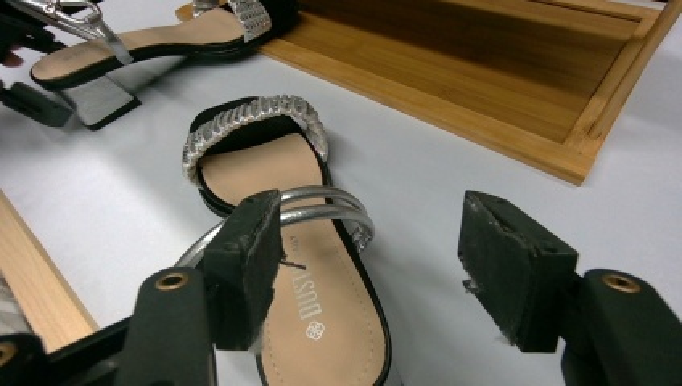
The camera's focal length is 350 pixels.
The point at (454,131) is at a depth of 25.8 cm.
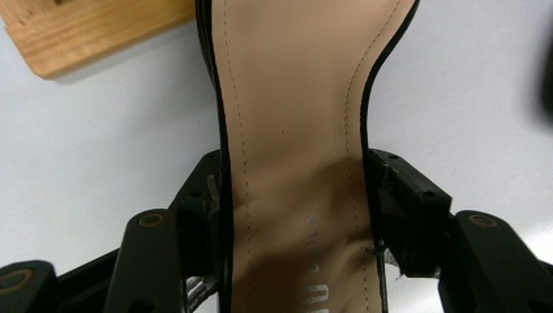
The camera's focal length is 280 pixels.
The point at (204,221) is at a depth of 6.6 cm.
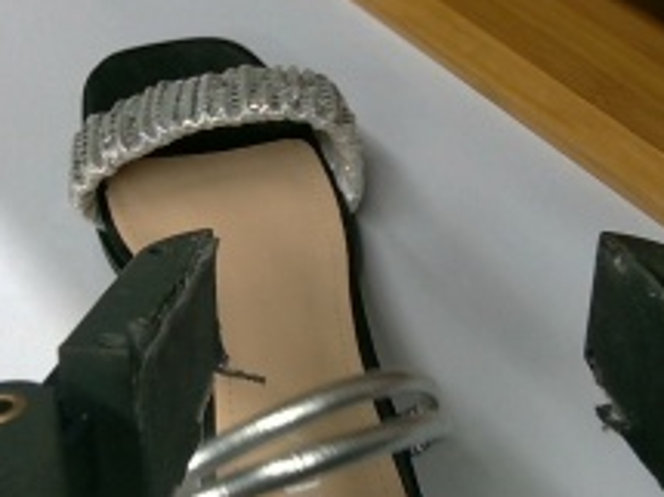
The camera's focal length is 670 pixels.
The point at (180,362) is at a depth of 8.2 cm.
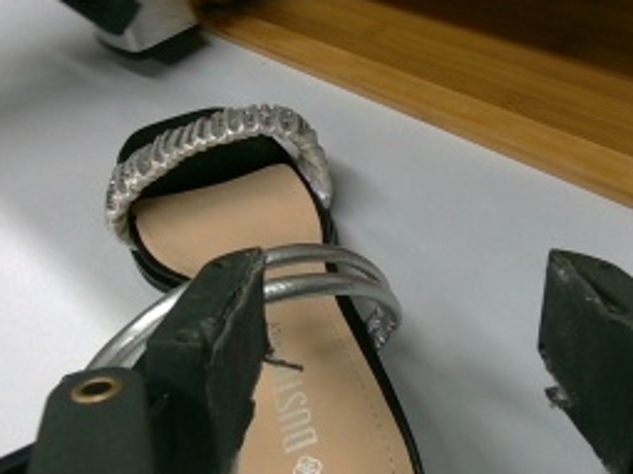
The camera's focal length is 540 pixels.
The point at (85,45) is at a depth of 39.7 cm.
